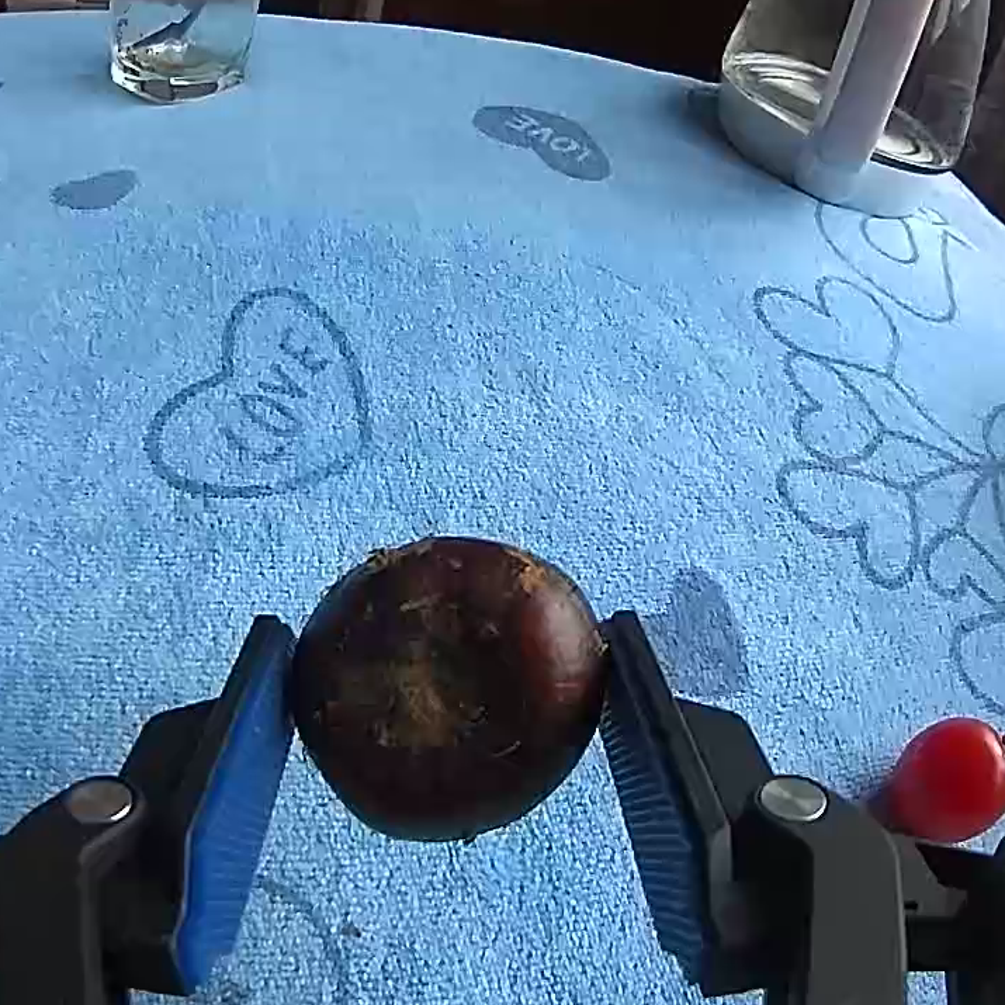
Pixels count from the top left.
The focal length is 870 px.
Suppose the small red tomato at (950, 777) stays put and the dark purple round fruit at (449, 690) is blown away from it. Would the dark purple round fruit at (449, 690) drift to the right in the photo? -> no
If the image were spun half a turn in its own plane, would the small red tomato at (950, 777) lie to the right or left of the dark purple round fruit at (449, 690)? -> left
